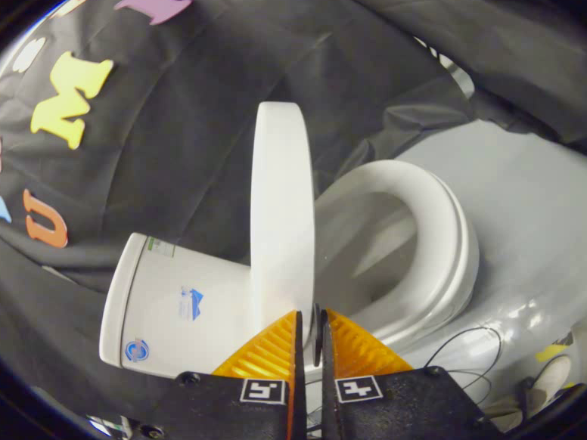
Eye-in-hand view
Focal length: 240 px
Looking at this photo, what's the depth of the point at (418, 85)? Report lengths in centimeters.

Approximately 67 cm.

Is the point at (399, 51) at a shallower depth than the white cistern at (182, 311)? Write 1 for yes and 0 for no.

0

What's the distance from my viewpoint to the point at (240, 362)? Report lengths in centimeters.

Approximately 8 cm.

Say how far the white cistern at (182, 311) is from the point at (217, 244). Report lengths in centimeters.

Approximately 77 cm.

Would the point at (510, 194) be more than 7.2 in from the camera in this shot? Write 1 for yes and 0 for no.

1

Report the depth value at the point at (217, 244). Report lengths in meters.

Approximately 1.19 m.

